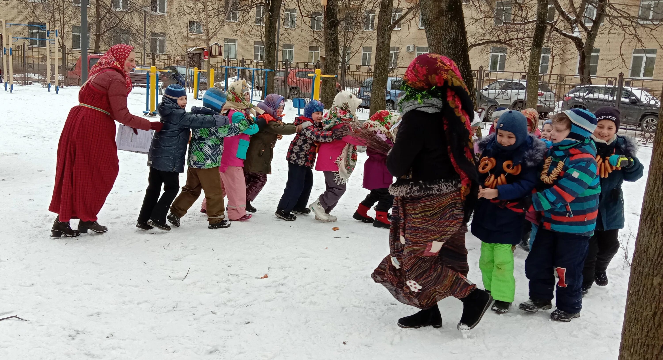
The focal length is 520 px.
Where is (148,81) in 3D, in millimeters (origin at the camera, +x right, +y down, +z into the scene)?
(-5049, -2716, 14508)

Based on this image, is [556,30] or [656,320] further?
[556,30]

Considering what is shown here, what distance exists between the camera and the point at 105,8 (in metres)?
28.5

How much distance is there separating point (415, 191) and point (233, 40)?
40.5 metres

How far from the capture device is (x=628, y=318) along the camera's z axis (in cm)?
229

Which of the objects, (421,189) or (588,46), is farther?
(588,46)

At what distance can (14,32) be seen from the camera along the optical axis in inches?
1421

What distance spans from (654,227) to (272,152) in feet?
14.0

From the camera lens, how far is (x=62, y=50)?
24.9m

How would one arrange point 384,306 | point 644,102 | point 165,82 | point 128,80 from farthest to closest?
point 165,82 > point 644,102 > point 128,80 > point 384,306

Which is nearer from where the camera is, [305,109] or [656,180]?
[656,180]

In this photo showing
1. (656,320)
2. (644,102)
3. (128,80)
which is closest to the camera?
(656,320)

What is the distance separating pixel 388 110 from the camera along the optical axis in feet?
18.2

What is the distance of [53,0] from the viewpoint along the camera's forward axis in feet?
94.2

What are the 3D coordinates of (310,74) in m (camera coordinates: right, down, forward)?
(-0.65, -3.29, 16.41)

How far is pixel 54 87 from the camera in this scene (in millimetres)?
20516

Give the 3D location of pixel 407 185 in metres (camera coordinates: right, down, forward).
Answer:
(0.48, 0.04, 3.28)

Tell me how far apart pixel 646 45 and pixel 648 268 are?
33.8 metres

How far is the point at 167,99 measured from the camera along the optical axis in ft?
16.5

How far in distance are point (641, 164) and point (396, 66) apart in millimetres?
13798

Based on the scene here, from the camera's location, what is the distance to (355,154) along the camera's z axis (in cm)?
569

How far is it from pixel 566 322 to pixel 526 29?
1439 cm

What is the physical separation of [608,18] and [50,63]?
19.5 meters
